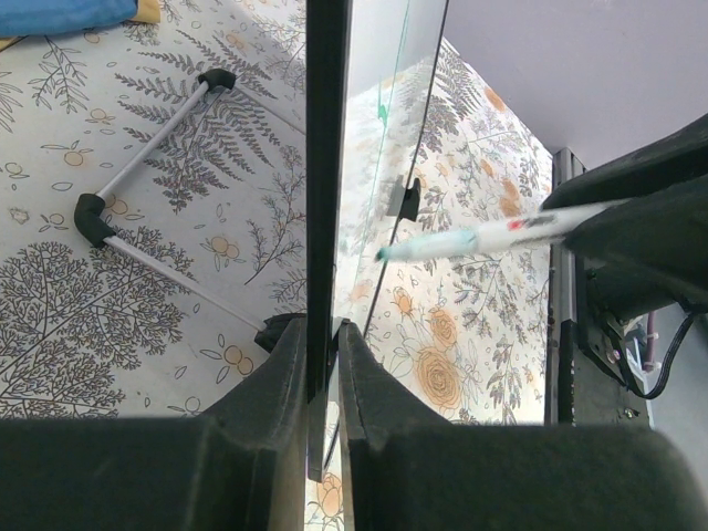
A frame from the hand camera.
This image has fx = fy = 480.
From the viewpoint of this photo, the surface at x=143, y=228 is 22.5 centimeters away.
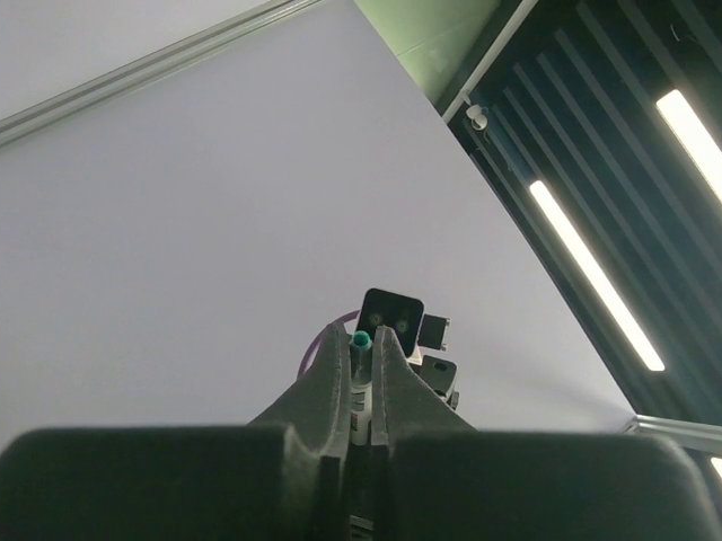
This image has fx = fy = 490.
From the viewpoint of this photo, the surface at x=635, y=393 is 288.1 centimeters away.
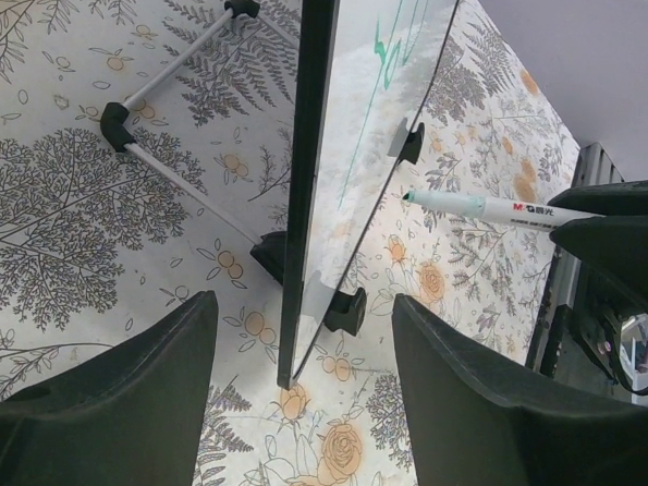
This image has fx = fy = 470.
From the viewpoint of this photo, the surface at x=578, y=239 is 17.6 centimeters away.
